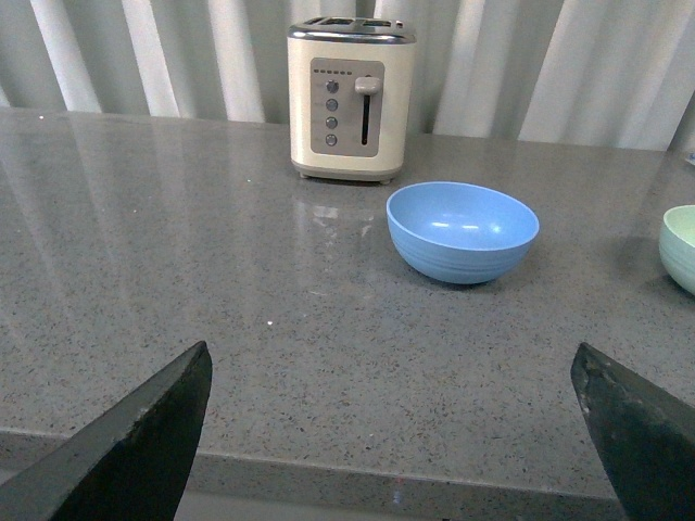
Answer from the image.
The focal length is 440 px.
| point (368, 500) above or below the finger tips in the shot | below |
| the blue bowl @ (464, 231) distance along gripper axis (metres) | 0.329 |
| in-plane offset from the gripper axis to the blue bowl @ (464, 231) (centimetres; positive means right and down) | (11.3, 12.3) |
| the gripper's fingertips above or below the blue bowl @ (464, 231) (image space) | below |
